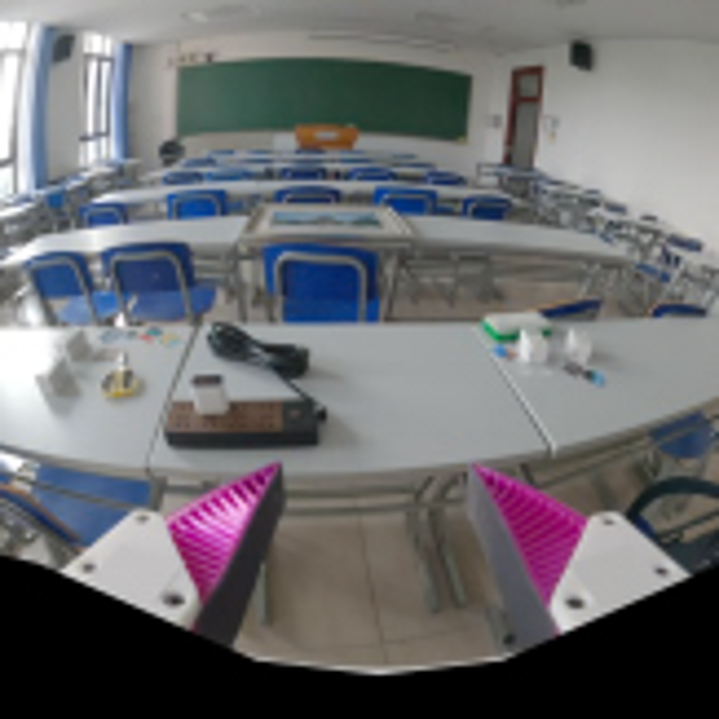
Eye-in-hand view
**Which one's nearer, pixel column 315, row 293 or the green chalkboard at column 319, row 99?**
pixel column 315, row 293

